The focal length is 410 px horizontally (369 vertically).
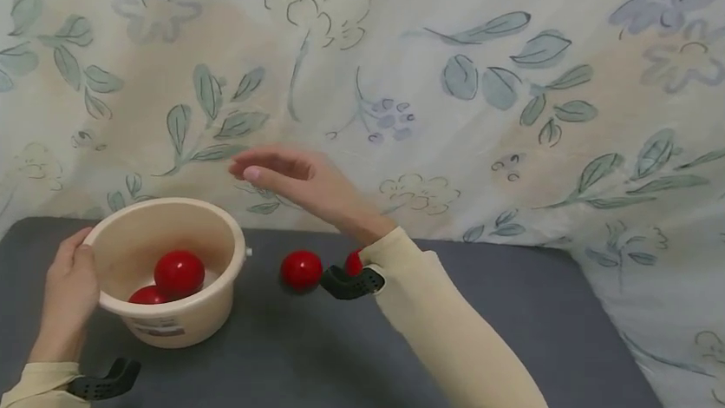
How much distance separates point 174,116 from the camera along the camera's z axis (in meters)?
0.523

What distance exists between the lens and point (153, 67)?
18.84 inches

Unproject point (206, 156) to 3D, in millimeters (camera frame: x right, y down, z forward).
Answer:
(-222, -76, 555)

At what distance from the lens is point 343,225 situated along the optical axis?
38.4 centimetres

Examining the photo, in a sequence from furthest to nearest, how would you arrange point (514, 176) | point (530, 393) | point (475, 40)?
point (514, 176)
point (475, 40)
point (530, 393)

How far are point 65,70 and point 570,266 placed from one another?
86.8 cm

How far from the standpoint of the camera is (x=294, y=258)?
0.623m

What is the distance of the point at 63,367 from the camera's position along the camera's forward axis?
350 millimetres

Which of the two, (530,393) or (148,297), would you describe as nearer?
(530,393)

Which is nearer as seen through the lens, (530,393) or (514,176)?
(530,393)

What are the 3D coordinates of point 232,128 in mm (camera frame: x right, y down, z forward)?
(-173, -113, 528)

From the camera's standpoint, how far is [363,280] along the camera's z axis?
398 millimetres

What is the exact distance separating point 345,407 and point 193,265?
11.31 inches

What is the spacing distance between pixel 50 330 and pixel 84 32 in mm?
356

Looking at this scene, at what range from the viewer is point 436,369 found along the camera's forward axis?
0.382 m

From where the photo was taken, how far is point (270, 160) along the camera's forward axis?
39.9cm

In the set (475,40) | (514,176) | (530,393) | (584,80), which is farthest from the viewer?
(514,176)

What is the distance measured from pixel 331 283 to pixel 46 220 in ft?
1.933

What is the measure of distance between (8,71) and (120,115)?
14.4cm

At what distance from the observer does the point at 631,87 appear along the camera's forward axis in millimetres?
568

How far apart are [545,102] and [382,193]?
26.0 centimetres

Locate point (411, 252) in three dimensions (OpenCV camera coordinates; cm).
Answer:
(4.4, 5.0, 38.5)

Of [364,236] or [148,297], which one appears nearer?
[364,236]
